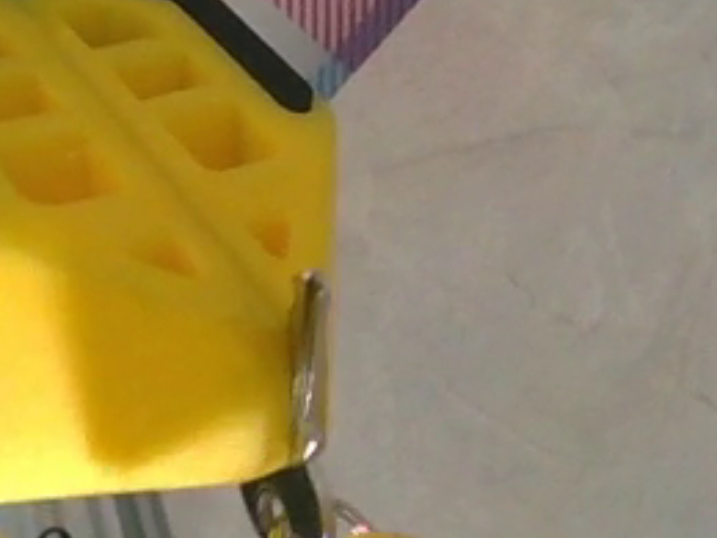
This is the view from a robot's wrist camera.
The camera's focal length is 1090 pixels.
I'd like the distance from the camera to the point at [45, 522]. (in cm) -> about 63.4 cm
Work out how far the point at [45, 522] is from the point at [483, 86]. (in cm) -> about 35.5 cm
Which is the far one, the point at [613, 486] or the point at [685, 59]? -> the point at [685, 59]
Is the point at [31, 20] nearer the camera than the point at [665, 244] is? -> yes
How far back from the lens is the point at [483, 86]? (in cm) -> about 58.1 cm
